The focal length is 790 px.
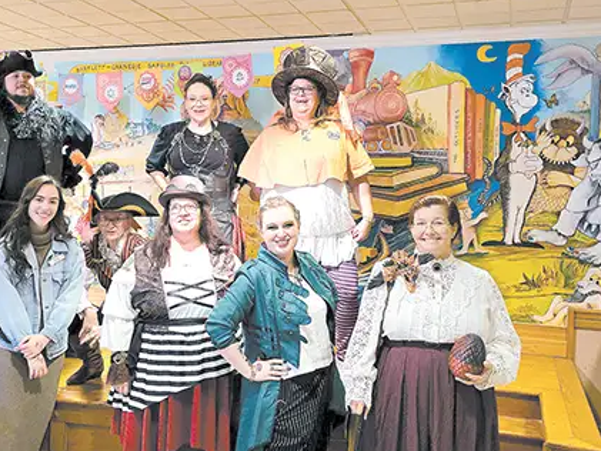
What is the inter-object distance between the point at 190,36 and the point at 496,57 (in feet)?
7.23

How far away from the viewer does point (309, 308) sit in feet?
9.14

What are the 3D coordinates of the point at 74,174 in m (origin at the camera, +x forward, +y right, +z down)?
(4.04, -1.18, -0.26)

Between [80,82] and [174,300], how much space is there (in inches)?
164

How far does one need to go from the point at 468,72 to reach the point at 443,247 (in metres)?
3.21

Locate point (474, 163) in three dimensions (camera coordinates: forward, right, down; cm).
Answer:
(556, 120, -43)

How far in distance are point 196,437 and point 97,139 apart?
13.4ft

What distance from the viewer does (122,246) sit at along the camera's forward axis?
4097mm

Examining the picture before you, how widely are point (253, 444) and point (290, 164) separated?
1218 millimetres

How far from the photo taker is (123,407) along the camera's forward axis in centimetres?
304

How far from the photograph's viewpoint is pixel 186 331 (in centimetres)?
295

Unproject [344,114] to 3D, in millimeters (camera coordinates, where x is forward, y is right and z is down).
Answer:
(3428, 189, -479)

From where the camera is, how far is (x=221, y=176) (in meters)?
3.82

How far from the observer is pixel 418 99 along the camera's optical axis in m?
5.65

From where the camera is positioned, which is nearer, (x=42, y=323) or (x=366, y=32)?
(x=42, y=323)

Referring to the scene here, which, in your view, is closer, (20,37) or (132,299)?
(132,299)

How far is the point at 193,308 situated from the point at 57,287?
68cm

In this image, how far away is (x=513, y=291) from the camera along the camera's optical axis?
5.53 meters

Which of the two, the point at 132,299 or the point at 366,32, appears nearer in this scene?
the point at 132,299

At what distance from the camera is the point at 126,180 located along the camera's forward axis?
6.50 metres

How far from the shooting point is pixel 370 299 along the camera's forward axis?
8.86 ft

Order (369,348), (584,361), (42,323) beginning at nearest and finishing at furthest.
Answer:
(369,348)
(42,323)
(584,361)

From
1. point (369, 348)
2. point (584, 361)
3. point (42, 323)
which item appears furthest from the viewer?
point (584, 361)
